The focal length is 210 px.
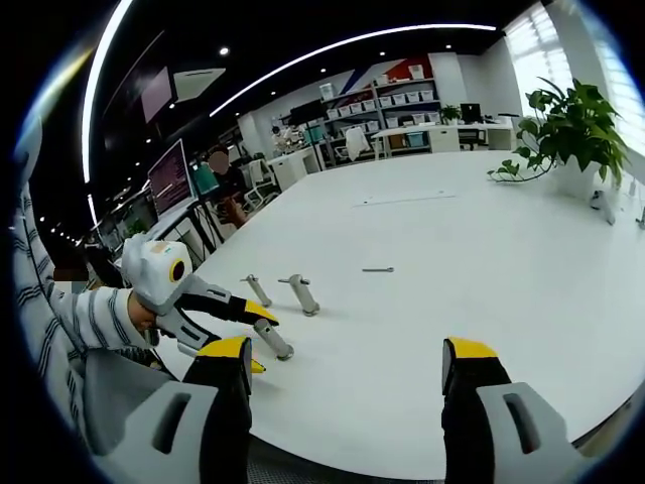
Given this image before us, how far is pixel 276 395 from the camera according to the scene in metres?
0.20

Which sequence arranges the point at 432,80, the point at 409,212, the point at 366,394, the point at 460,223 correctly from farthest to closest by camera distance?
the point at 432,80, the point at 409,212, the point at 460,223, the point at 366,394

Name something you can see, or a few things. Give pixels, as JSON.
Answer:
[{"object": "sleeve", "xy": [96, 317]}]

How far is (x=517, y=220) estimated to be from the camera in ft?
1.08

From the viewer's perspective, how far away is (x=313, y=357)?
0.24 metres

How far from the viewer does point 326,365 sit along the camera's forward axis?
0.734 ft

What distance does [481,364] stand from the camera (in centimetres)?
8.4

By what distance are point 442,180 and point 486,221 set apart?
28.5 cm

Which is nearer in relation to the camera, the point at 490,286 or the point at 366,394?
the point at 366,394

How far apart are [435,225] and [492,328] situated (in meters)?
0.26

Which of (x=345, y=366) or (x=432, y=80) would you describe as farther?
(x=432, y=80)

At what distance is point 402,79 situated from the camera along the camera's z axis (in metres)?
3.68

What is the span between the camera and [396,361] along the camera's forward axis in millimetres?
204

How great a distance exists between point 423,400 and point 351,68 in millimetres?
6018

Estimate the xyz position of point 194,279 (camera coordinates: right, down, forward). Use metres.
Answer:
(-0.182, 0.042, 0.225)

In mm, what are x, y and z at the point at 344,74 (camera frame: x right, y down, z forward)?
(183, -4340, 4089)

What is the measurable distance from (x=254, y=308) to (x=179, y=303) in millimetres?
96

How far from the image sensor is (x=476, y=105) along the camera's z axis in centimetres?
237.0
